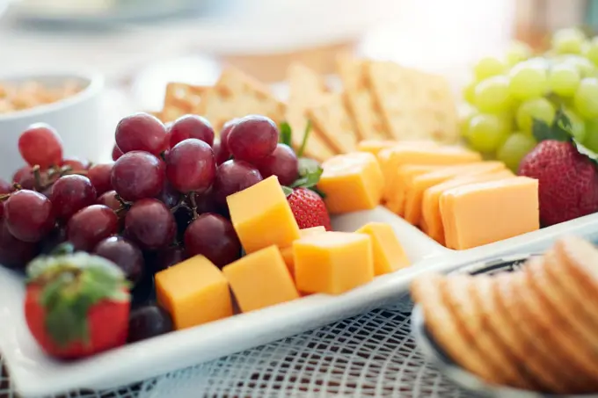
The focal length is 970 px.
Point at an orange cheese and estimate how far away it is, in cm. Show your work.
Position in the image: (419, 158)
Opposite edges: (382, 169), (478, 153)
Size in the image = √((478 − 382)² + (169 − 153)²) = 97 px
True size ≈ 4.5 cm
Depth = focal length × true size ÷ size in the image = 970 × 4.5 ÷ 97 = 45.0 cm
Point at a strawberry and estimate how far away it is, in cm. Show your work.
Position in the image: (76, 304)
Opposite edges: (30, 263), (121, 344)
Size in the image = √((121 − 30)² + (344 − 263)²) = 122 px
True size ≈ 4.0 cm
Depth = focal length × true size ÷ size in the image = 970 × 4.0 ÷ 122 = 31.8 cm
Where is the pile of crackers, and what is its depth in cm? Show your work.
Position in the image: (331, 109)
Opposite edges: (164, 98), (455, 109)
Size in the image = √((455 − 164)² + (109 − 98)²) = 291 px
True size ≈ 15.5 cm
Depth = focal length × true size ÷ size in the image = 970 × 15.5 ÷ 291 = 51.7 cm
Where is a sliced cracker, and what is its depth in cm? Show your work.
Position in the image: (447, 326)
Opposite edges: (416, 278), (484, 379)
Size in the image = √((484 − 416)² + (379 − 278)²) = 122 px
True size ≈ 3.9 cm
Depth = focal length × true size ÷ size in the image = 970 × 3.9 ÷ 122 = 31.0 cm
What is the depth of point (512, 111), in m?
0.482
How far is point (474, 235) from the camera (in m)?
0.392
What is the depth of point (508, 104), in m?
0.480
